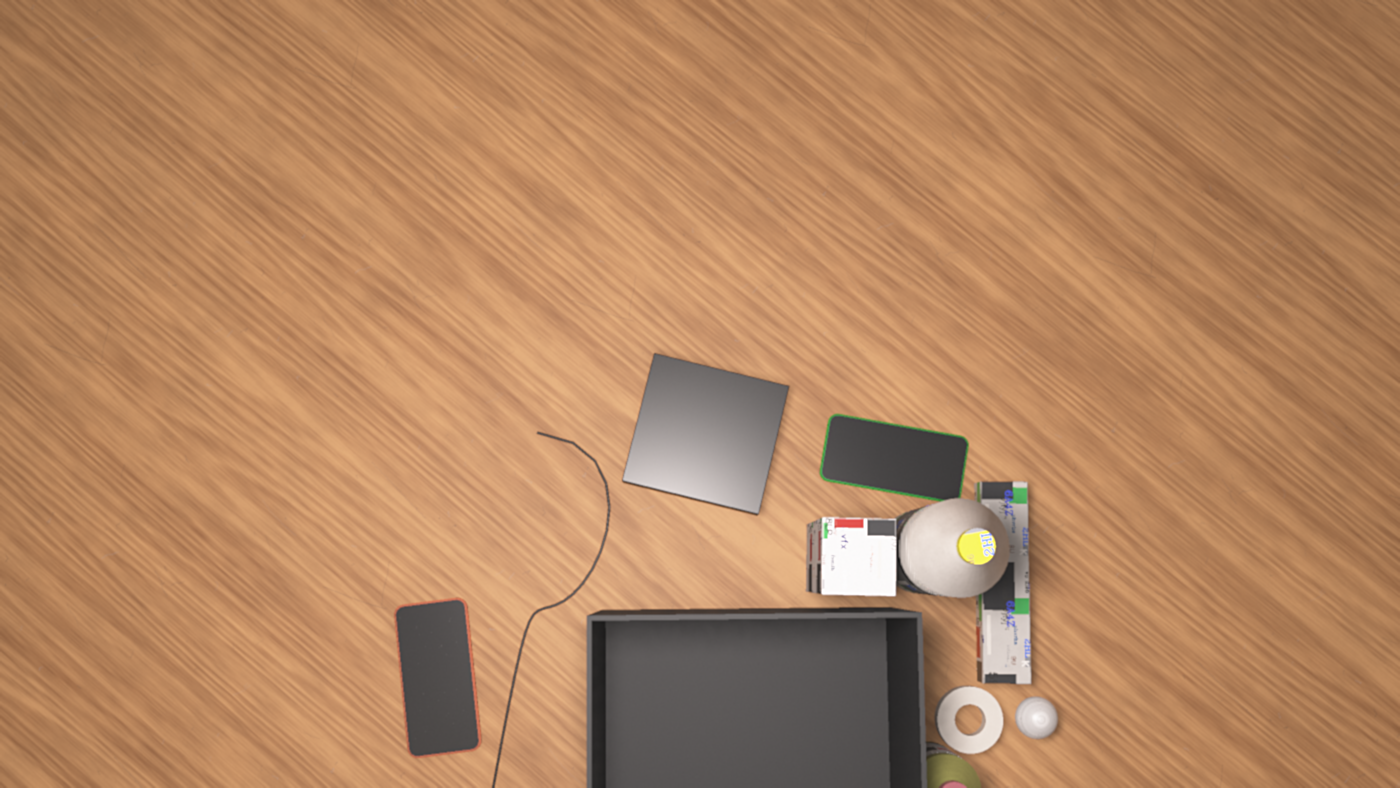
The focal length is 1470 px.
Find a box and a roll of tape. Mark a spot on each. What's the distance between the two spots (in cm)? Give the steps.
Box: at (851, 556), depth ~ 134.7 cm
Roll of tape: at (988, 719), depth ~ 150.0 cm
Offset in the image plane ~ 24.1 cm
Depth offset = 150.0 - 134.7 = 15.3 cm
Distance = sqrt(offset in the image plane**2 + depth offset**2) = sqrt(24.1**2 + 15.3**2) = 28.5 cm
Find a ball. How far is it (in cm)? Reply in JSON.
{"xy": [1036, 717], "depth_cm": 147.8}
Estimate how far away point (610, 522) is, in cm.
154.1
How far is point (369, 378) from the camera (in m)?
1.558
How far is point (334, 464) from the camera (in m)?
1.547
